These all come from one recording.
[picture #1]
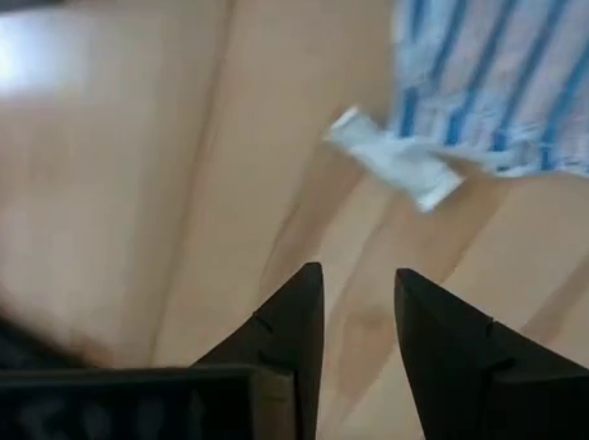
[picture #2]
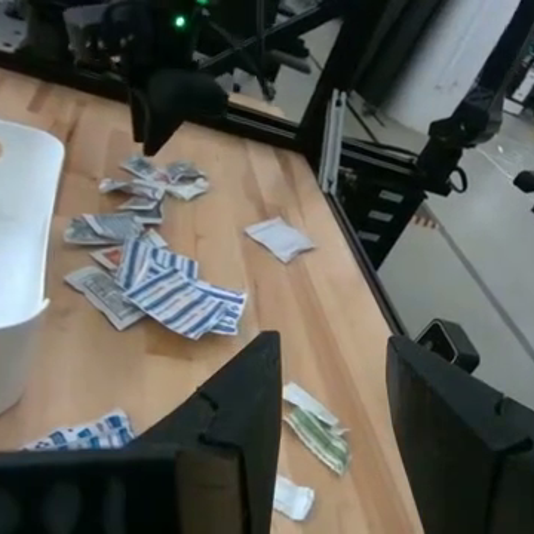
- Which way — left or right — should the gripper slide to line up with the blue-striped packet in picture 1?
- right
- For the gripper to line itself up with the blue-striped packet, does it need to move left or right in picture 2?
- left
